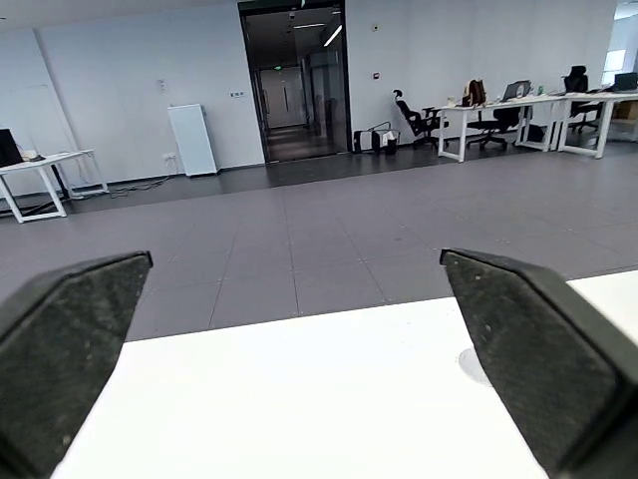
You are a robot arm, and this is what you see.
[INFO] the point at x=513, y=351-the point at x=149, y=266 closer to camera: point at x=513, y=351
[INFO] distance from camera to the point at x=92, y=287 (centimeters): 7.3
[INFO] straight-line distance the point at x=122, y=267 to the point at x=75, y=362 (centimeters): 2.7
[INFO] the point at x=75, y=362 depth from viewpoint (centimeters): 6.7
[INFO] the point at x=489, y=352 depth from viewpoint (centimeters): 7.6
